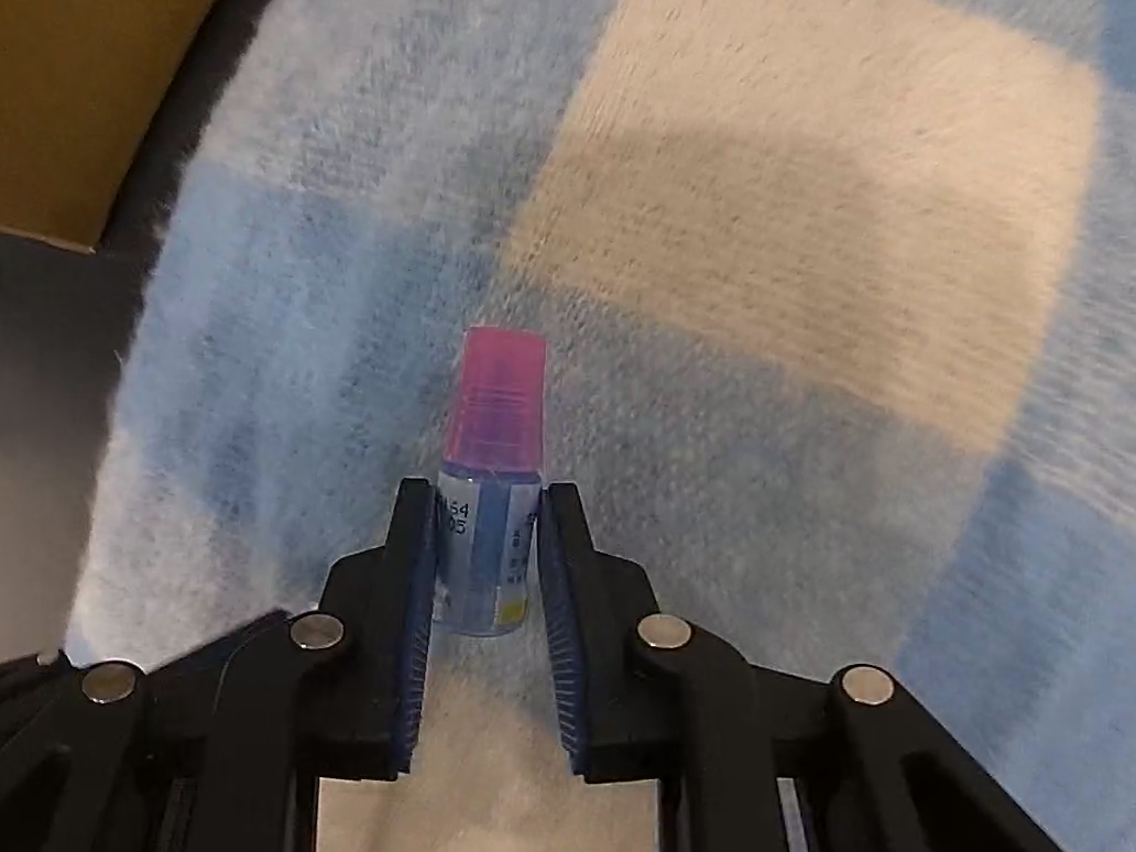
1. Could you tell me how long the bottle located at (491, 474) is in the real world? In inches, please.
about 2.2in
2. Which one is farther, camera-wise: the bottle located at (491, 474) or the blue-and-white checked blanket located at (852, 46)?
the blue-and-white checked blanket
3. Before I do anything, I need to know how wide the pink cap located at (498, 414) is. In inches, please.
about 0.6in
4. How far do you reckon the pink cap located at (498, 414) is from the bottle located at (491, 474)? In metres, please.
about 0.011m
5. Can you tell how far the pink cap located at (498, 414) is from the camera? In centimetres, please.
about 11.6cm
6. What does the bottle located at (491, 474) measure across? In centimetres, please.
about 1.7cm
